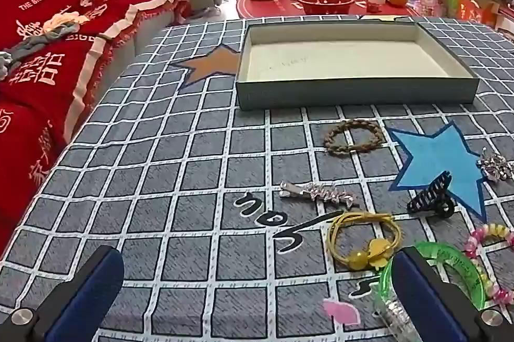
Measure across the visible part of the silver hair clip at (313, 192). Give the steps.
Physical span: about 5.9 cm
Edge pixels: (280, 186), (354, 200)
Span in pixels = sqrt((354 - 280)^2 + (200 - 186)^2) = 75 px
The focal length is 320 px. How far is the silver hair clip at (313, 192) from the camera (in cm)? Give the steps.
Depth = focal length * physical span / span in pixels = 320 * 5.9 / 75 = 25.2 cm
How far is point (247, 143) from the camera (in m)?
0.311
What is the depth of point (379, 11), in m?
1.017
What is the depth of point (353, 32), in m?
0.484
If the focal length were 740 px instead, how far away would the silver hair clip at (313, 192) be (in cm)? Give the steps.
Depth = focal length * physical span / span in pixels = 740 * 5.9 / 75 = 58.2 cm
